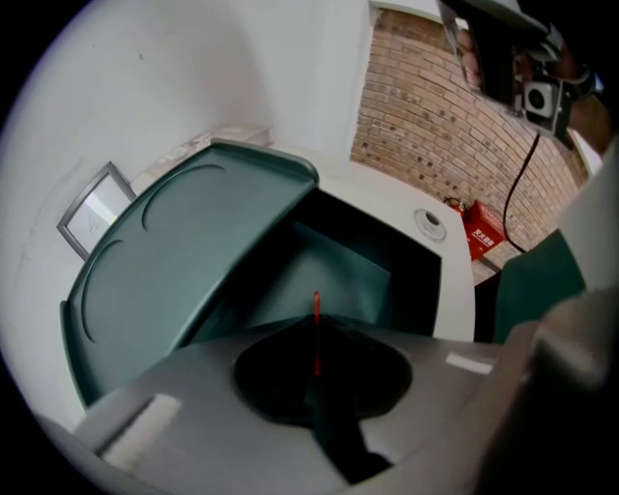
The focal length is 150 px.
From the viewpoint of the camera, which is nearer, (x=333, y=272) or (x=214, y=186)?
(x=214, y=186)

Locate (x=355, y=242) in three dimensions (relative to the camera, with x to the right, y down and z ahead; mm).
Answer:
(45, -5, 144)

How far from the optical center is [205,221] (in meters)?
0.080

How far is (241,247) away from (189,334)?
0.051 meters

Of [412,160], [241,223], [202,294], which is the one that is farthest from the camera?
[412,160]

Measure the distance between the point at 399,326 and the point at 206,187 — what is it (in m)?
0.195

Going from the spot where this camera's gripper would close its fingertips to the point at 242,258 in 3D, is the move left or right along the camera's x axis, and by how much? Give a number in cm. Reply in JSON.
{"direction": "left", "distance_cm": 4.3}

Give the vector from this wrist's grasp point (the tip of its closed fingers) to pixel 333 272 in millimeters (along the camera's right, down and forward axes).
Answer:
(15, -28, 37)

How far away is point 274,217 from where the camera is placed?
0.084 meters

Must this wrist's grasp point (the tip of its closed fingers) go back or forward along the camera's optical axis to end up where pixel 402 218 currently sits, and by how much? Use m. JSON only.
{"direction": "forward", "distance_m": 0.085}

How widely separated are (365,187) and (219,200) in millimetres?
210

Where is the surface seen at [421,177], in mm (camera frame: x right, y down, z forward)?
(811, -515, 858)

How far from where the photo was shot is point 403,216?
197 mm

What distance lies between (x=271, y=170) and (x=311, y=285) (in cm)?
10.9

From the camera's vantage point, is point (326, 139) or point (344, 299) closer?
point (344, 299)

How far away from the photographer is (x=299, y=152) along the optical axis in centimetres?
25.9

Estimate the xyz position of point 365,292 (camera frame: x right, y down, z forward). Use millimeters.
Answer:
(55, 46, 139)

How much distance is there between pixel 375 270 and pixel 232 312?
0.152m

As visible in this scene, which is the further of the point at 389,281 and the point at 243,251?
the point at 389,281

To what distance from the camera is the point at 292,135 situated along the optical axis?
579 mm

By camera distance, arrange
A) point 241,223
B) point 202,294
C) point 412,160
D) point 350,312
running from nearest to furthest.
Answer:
1. point 202,294
2. point 241,223
3. point 350,312
4. point 412,160

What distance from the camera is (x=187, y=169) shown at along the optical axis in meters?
0.109

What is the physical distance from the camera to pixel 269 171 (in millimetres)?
106

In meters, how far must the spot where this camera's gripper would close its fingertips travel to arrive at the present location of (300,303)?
0.027

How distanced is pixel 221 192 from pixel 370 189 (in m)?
0.212

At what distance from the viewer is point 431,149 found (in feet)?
2.214

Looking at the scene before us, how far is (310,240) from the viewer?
161mm
